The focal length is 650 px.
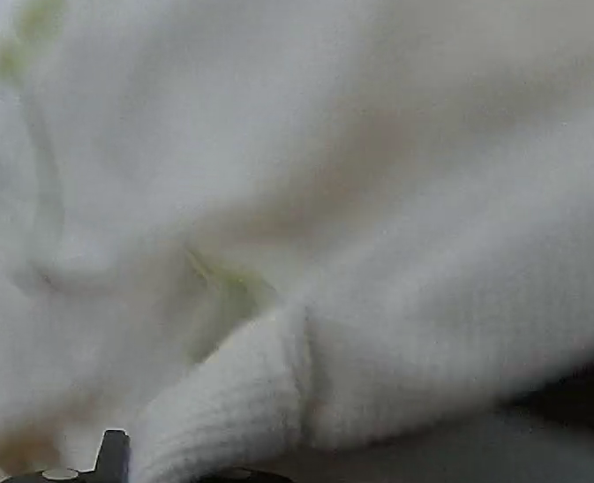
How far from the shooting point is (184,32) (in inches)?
8.90

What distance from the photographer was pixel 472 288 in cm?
10.8

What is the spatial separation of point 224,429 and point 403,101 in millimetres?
88

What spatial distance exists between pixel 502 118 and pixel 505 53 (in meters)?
0.014

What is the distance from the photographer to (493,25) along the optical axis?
0.436ft

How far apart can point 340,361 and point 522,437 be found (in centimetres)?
4.6

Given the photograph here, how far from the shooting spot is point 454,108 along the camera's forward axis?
0.140 meters

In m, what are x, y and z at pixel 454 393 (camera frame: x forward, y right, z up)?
(0.106, 0.027, -0.025)

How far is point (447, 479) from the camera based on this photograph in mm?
134

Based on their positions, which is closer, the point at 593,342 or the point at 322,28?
the point at 593,342

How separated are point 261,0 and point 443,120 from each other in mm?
85

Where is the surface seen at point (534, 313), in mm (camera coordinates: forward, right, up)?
(104, 40, -11)

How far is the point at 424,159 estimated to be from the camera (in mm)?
146

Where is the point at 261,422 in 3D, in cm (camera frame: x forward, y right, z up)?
(10.1, -0.5, -2.9)

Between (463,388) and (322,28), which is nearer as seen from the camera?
(463,388)

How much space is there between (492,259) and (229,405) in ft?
0.165

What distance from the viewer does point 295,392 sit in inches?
4.12

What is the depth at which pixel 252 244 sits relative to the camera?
19.0cm

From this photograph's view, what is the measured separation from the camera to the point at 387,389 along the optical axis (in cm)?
10.8

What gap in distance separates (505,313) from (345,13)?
92 millimetres
